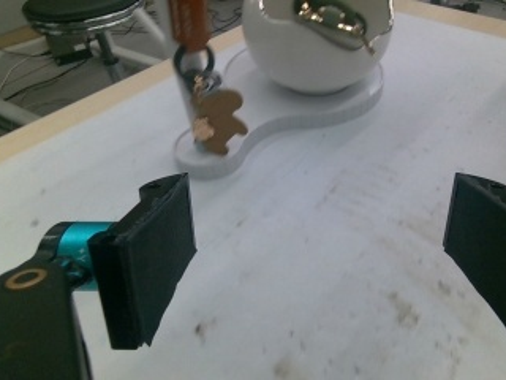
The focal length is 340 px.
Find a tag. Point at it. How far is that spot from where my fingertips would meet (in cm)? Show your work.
Where the fingertips would meet: at (318, 212), depth ~ 11.4 cm
Tag: at (190, 27), depth ~ 19.9 cm
Forward = object depth - fingertip depth = 19.9 - 11.4 = 8.5 cm
Right of the fingertips ~ -6.7 cm
Down from the fingertips ~ -10.2 cm
Total distance = sqrt(forward**2 + right**2 + down**2) = sqrt(8.5**2 + (-6.7)**2 + (-10.2)**2) = 14.9 cm
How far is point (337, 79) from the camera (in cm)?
29.6
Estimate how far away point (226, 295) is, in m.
0.205
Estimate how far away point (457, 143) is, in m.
0.298
